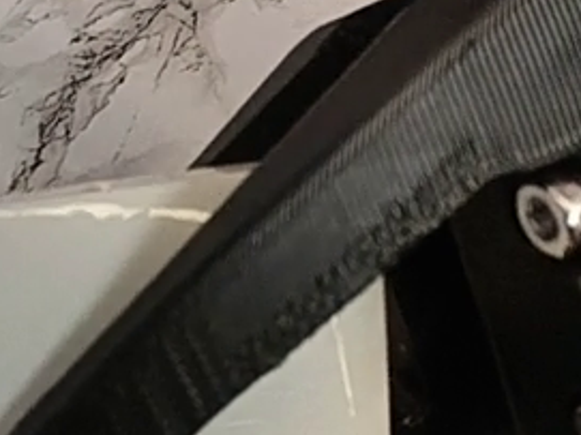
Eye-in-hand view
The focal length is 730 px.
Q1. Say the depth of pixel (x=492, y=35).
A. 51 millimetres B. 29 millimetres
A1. A. 51 millimetres

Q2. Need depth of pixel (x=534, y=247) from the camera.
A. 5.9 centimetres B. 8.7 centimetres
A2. A. 5.9 centimetres

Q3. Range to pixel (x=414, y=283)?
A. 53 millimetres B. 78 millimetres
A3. B. 78 millimetres

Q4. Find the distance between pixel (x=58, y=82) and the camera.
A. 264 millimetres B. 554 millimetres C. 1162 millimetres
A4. A. 264 millimetres

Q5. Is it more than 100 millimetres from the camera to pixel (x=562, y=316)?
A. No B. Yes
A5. A. No

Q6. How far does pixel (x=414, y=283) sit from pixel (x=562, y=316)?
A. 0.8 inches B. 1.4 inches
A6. A. 0.8 inches

